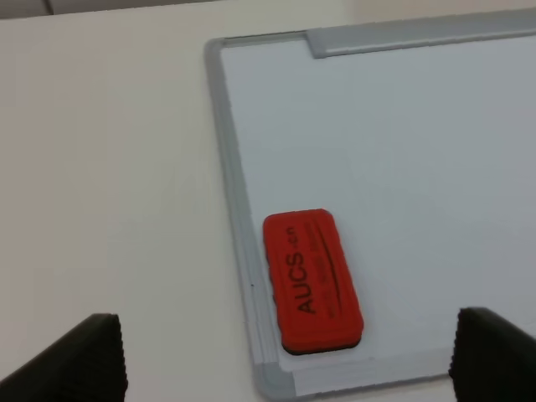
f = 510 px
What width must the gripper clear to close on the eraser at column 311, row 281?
5.8 cm
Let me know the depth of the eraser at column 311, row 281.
37.4 cm
